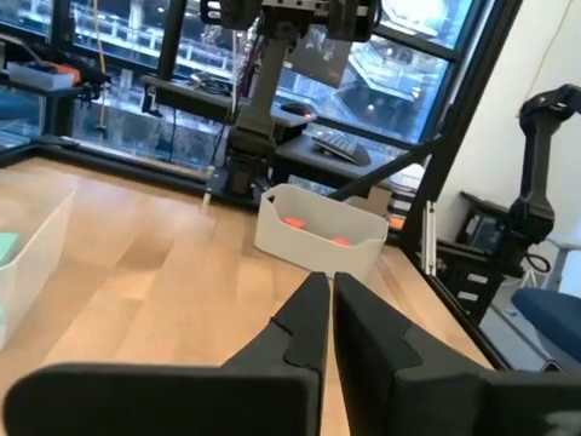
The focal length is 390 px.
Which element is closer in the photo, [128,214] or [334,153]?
[128,214]

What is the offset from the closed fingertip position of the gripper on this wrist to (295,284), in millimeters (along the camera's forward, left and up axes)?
(437, 3, -72)

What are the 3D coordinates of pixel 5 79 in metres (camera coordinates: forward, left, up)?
(1.740, 1.268, 0.616)

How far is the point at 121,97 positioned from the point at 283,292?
330.5cm

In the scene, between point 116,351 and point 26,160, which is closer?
point 116,351

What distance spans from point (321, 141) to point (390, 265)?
2.127 ft

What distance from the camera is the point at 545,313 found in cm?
154.7

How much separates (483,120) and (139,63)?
2.802m

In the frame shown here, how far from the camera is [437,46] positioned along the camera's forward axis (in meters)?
3.395

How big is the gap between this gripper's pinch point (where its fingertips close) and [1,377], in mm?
292

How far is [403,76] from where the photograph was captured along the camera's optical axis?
11.457 ft

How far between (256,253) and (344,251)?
0.442ft

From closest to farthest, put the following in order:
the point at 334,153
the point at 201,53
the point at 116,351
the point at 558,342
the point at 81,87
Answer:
the point at 116,351
the point at 334,153
the point at 558,342
the point at 81,87
the point at 201,53

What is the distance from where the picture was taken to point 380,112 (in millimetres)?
3574

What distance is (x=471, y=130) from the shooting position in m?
3.073

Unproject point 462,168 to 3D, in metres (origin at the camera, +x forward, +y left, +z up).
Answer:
(3.253, -1.443, 0.409)

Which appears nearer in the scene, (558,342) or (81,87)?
(558,342)

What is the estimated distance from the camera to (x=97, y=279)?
1.388ft

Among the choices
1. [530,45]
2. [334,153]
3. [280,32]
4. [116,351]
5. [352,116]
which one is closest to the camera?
[116,351]

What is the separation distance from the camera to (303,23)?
0.435 meters

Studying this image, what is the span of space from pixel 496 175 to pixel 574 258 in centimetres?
146.5

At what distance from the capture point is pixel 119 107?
3237 millimetres

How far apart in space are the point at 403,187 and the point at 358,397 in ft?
11.386

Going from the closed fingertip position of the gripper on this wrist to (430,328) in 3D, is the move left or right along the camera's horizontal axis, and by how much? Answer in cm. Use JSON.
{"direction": "right", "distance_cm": 18.7}

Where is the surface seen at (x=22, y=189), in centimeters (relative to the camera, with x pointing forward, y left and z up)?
(42.8, 29.4, 3.1)

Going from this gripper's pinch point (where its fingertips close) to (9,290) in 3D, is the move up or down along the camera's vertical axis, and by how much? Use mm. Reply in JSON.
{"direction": "down", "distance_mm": 32}

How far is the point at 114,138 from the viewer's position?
10.806 feet
